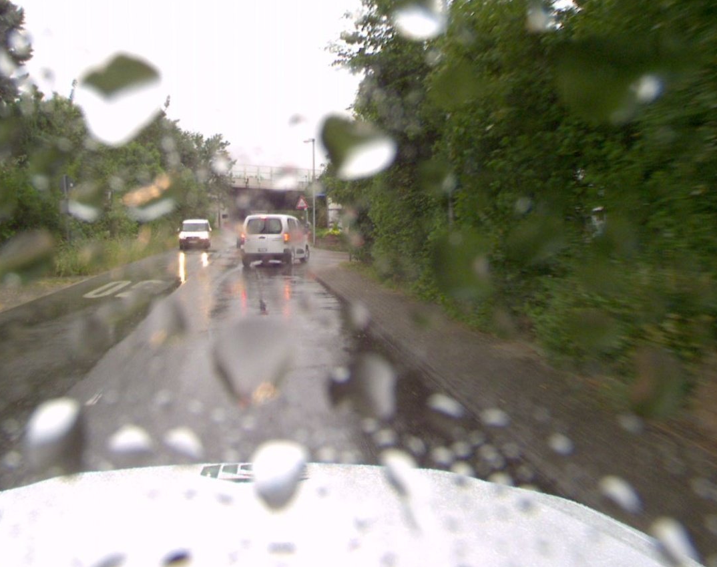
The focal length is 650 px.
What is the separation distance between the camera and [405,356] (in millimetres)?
7575

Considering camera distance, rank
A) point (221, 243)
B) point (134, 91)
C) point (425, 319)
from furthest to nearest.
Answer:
point (134, 91) → point (221, 243) → point (425, 319)

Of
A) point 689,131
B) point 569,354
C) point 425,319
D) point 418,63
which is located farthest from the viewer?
point 418,63

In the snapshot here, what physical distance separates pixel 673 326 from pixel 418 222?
7.50 m

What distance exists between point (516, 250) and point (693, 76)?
10.7 feet

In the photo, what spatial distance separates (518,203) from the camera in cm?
815

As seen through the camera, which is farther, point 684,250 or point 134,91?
point 134,91

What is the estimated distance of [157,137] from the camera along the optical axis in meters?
54.2

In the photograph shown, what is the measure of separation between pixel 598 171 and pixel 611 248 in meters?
0.77

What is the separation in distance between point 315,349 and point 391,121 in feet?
16.6

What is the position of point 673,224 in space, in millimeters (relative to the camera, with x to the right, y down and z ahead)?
(2429, -490, 5647)

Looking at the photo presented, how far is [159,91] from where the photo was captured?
5514 cm

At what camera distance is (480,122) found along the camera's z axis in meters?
8.70

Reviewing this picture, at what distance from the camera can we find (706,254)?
17.8 feet

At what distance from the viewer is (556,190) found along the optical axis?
748 cm

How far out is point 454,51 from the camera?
718cm

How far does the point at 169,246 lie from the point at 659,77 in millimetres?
34034

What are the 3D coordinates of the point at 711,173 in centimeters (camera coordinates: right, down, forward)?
(245, -80, 508)

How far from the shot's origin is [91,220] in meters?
24.9

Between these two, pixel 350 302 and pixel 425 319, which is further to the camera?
pixel 350 302

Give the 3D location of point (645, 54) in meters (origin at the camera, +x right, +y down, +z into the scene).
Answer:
(2.19, -1.79, 5.40)

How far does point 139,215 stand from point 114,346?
89.2 ft

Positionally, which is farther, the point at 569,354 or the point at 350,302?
the point at 350,302
